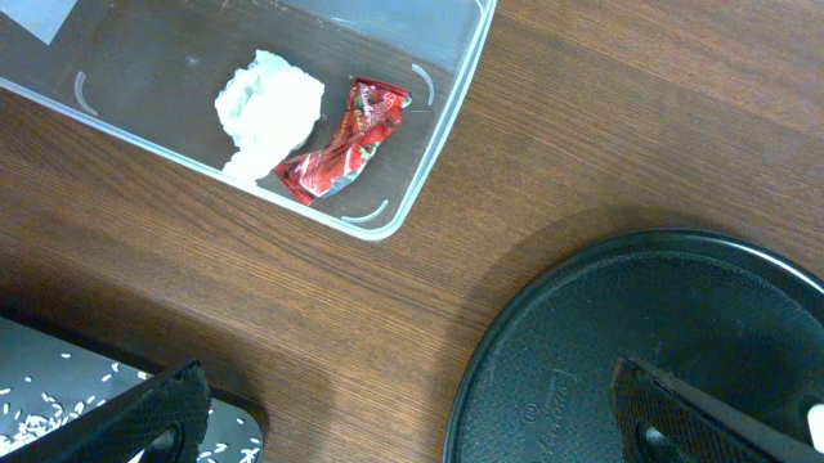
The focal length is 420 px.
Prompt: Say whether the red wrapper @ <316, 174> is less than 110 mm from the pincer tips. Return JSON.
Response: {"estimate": false}

